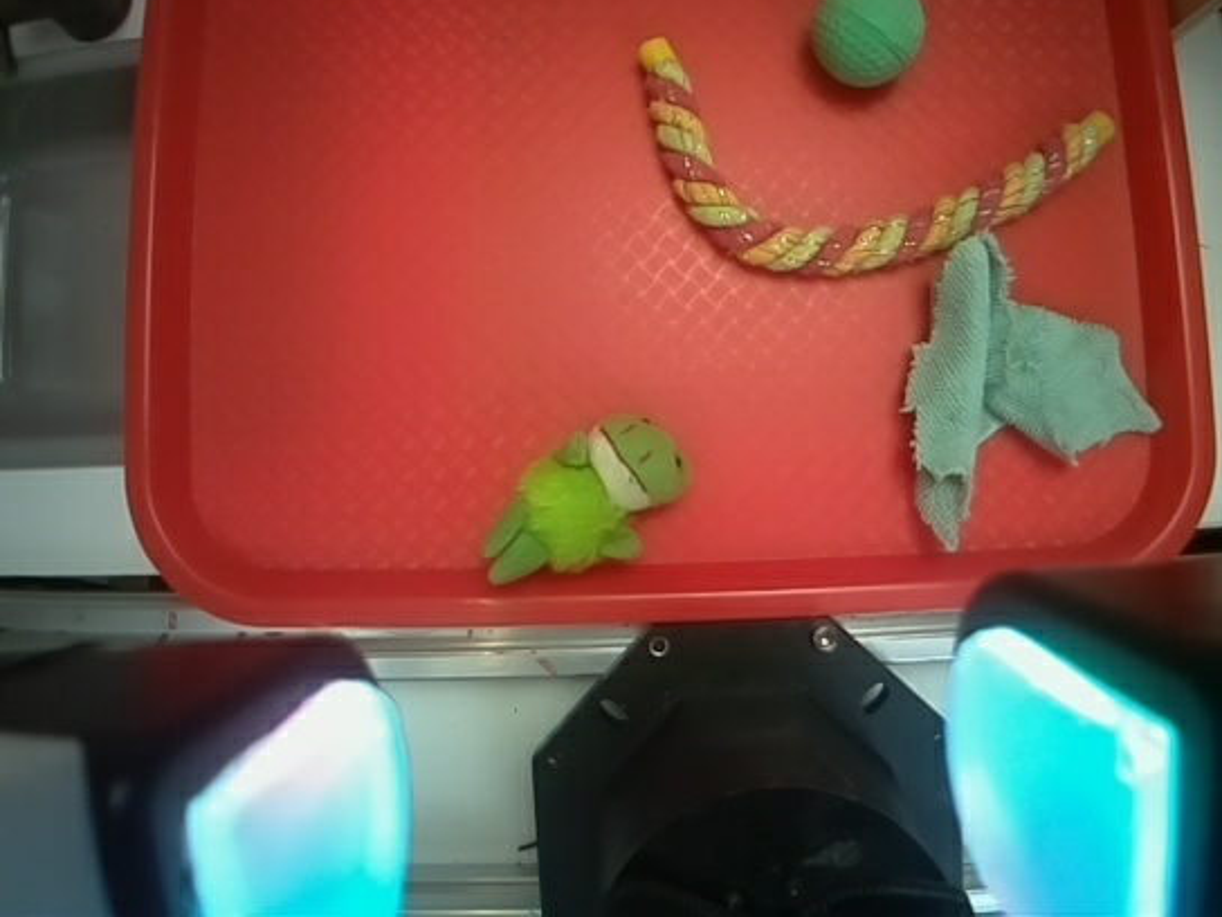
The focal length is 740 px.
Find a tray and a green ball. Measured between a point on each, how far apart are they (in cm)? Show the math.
Tray: pixel (290, 176), depth ≈ 28.3 cm
Green ball: pixel (868, 30), depth ≈ 26.1 cm
Offset across the image ≈ 22.4 cm
Depth offset = 28.3 - 26.1 = 2.2 cm
Straight-line distance = sqrt(offset across the image^2 + depth offset^2) = sqrt(22.4^2 + 2.2^2) = 22.5 cm
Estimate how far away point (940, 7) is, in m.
0.295
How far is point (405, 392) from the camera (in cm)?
27.8
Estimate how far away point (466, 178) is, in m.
0.284
